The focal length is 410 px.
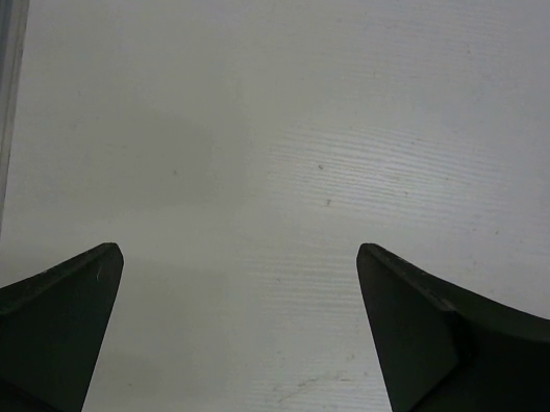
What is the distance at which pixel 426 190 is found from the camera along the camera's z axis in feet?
0.97

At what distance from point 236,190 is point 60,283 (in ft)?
0.56

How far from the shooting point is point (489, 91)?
0.31 meters

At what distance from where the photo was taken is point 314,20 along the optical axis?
0.28 meters

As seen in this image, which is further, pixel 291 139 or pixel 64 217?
pixel 291 139

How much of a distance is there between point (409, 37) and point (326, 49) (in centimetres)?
6.4

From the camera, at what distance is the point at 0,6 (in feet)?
0.89

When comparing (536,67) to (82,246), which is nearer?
(82,246)

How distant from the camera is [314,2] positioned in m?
0.28

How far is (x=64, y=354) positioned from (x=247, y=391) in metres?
0.18

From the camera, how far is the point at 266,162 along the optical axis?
0.27 meters

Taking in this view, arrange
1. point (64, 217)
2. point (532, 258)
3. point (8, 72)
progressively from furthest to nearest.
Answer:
point (532, 258) > point (8, 72) > point (64, 217)

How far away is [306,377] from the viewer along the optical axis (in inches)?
10.67

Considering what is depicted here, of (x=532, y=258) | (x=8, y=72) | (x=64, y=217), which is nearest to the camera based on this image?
(x=64, y=217)

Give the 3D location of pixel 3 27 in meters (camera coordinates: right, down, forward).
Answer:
(-0.189, -0.125, 0.270)

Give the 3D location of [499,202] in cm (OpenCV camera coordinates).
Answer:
(16.4, -0.3, 30.6)

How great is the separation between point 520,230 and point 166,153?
261mm

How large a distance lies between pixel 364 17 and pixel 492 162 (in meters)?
0.14

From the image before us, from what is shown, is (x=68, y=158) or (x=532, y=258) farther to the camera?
(x=532, y=258)

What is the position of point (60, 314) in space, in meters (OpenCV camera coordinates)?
(-0.057, 0.029, 0.103)

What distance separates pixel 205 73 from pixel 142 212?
101mm

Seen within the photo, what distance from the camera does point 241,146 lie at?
269 mm

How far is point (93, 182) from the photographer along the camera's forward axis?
24.9 centimetres
